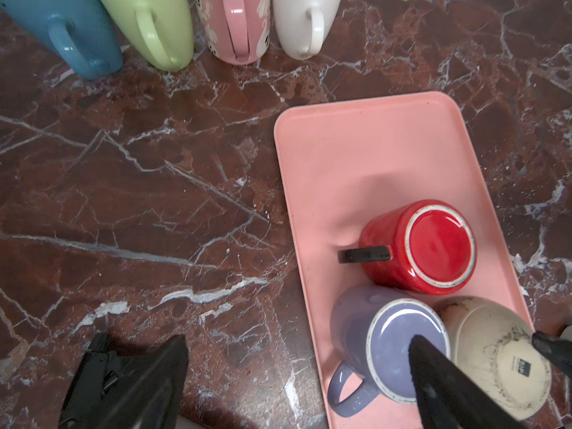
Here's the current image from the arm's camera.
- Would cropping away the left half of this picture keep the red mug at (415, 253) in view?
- yes
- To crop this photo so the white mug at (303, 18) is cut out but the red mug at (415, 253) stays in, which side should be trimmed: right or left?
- left
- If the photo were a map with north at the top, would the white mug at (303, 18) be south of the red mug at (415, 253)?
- no
